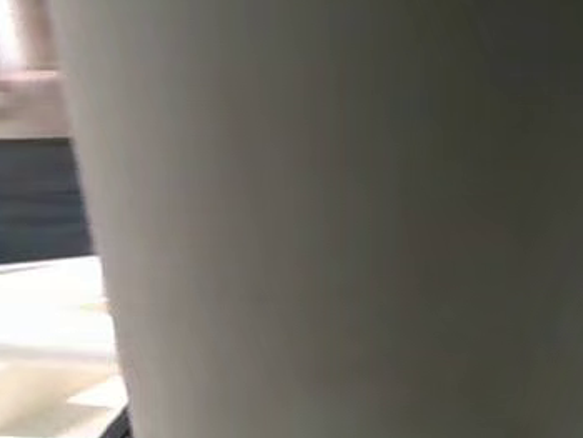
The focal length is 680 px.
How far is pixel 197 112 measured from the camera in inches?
1.68

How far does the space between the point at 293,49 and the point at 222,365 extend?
0.96 inches

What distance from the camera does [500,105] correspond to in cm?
3.9

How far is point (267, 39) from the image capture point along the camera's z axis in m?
0.039

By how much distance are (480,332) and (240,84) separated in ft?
0.075

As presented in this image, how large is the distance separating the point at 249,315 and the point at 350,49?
2.0 centimetres

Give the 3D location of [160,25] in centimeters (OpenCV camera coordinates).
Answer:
(-0.8, -1.2, 4.2)

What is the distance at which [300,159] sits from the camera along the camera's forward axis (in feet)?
0.136

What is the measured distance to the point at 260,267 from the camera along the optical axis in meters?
0.045

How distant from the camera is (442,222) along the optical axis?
0.041 m

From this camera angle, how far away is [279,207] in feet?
0.142

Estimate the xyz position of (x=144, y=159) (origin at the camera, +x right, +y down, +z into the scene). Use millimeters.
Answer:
(-10, -4, 46)

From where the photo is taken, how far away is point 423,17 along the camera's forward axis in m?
0.037

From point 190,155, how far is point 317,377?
0.059ft

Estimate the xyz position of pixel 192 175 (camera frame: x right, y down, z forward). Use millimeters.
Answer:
(-7, -3, 45)

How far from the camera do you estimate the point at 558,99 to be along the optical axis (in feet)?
0.126

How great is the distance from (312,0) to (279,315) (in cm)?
2.1
